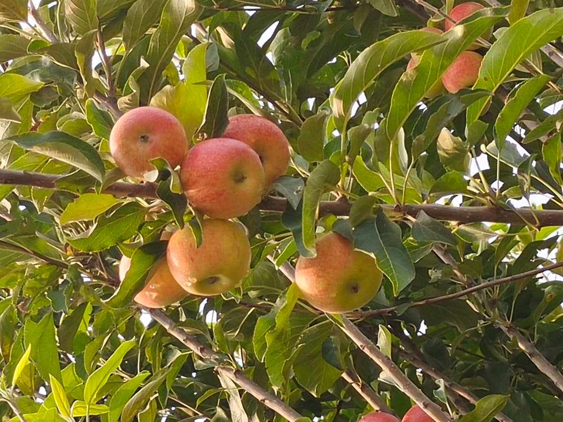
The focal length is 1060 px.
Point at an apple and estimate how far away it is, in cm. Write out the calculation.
Location: (338, 275)
Edges: (296, 267), (380, 284)
Apparent span = √((380 − 296)² + (284 − 267)²) = 86 px
Physical span ≈ 7.4 cm
Depth = focal length × physical span / apparent span = 1060 × 7.4 / 86 = 91.2 cm
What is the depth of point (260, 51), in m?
1.216
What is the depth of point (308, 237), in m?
0.809
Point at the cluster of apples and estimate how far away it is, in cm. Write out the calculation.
Location: (207, 191)
Edges: (197, 294), (205, 140)
Apparent span = √((205 − 197)² + (294 − 140)²) = 154 px
Physical span ≈ 12.4 cm
Depth = focal length × physical span / apparent span = 1060 × 12.4 / 154 = 85.4 cm
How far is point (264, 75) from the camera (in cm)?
122.7
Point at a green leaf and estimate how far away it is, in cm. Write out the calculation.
Location: (436, 65)
Edges: (385, 129), (504, 7)
Apparent span = √((504 − 385)² + (129 − 7)²) = 170 px
Physical span ≈ 13.4 cm
Depth = focal length × physical span / apparent span = 1060 × 13.4 / 170 = 83.6 cm
